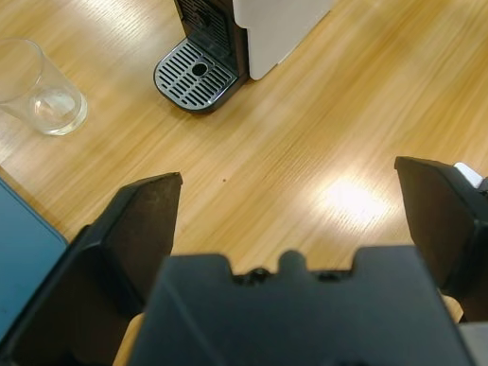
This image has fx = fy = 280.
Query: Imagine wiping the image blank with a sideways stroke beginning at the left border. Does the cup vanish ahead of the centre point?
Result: Yes.
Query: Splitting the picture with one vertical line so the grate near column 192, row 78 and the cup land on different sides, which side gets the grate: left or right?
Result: Right.
